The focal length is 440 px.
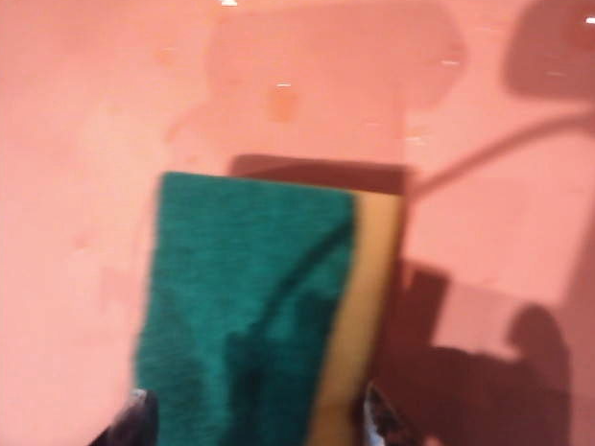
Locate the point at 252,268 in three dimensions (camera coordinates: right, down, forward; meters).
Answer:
(-0.012, 0.012, 0.114)

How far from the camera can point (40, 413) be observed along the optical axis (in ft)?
0.70

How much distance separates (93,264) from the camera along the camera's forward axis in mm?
201

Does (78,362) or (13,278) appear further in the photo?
(13,278)

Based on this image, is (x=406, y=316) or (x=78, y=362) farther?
(x=78, y=362)

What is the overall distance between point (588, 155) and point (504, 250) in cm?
2.8

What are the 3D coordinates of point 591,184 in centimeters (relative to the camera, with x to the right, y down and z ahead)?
(6.5, -0.9, 9.6)

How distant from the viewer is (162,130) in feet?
0.59

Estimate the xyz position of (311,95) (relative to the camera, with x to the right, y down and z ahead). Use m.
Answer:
(0.005, -0.041, 0.141)

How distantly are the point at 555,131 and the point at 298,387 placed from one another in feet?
0.29

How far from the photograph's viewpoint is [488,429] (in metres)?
0.10

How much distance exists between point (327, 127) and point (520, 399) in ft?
0.29

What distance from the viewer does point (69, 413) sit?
201 millimetres

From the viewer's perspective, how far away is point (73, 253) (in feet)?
0.69

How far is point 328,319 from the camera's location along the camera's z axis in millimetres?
109

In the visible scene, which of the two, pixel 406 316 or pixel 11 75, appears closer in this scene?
pixel 406 316

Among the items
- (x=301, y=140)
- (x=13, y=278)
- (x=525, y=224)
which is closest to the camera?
(x=525, y=224)

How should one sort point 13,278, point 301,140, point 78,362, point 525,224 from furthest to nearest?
point 13,278 → point 78,362 → point 301,140 → point 525,224

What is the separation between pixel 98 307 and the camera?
196mm

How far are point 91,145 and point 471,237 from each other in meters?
0.18

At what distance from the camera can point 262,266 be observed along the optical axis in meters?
0.11

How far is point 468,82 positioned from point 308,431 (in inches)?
3.90
